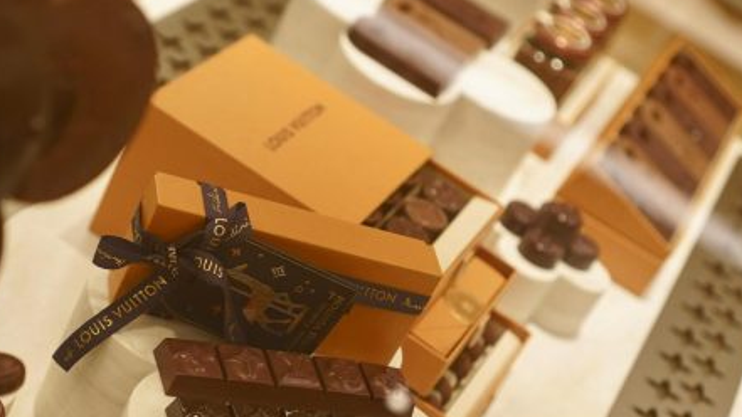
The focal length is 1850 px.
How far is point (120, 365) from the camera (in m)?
0.901
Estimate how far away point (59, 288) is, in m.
1.075
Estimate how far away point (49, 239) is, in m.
1.113
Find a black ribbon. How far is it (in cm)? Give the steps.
Position in the image: (192, 266)
Opposite edges: (61, 343), (424, 296)
Apparent span = √((424 − 61)² + (343 − 296)²) = 366 px
True span ≈ 17.7 cm
Depth = focal length × true span / apparent span = 1850 × 17.7 / 366 = 89.5 cm
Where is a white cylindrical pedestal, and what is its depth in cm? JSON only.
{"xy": [98, 380], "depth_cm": 91.5}
